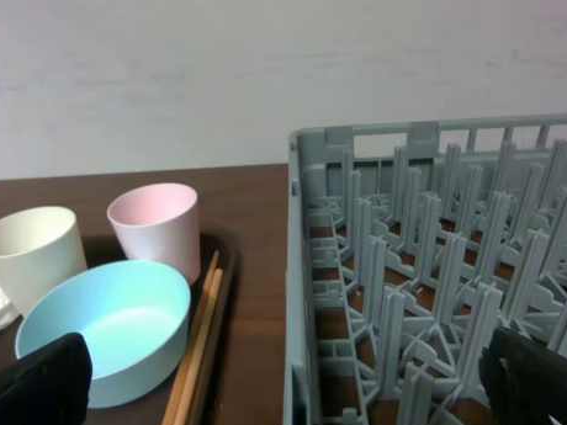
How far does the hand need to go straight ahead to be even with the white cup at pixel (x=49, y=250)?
0.194 metres
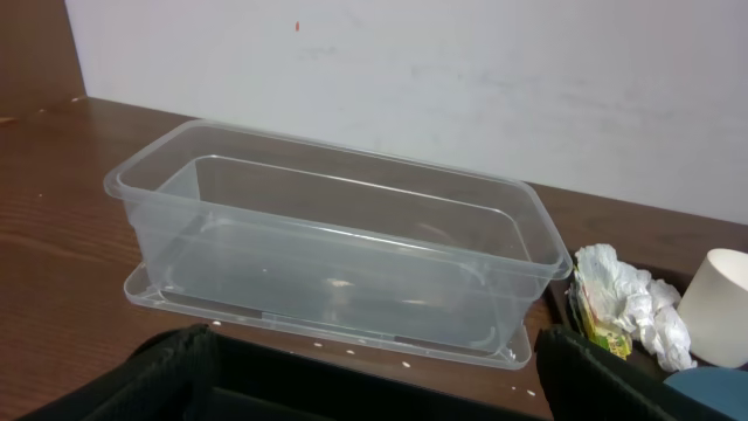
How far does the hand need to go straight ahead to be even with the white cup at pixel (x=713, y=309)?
0.174 metres
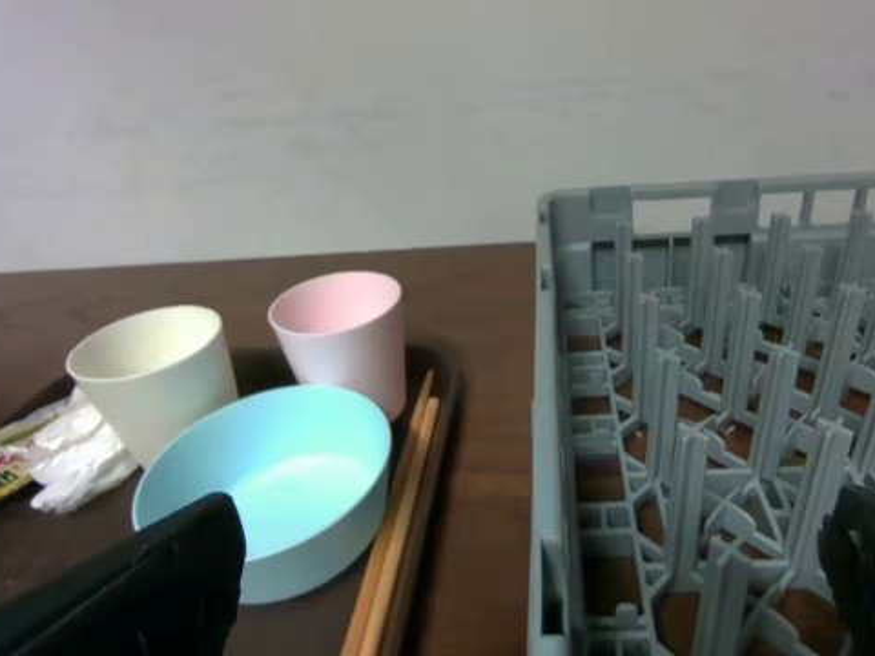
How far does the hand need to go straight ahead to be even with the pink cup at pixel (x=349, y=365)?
0.220 metres
